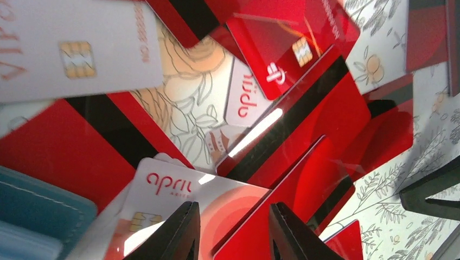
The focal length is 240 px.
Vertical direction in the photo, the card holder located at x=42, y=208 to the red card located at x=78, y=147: up.
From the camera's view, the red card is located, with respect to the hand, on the left.
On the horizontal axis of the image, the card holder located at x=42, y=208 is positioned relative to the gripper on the left.
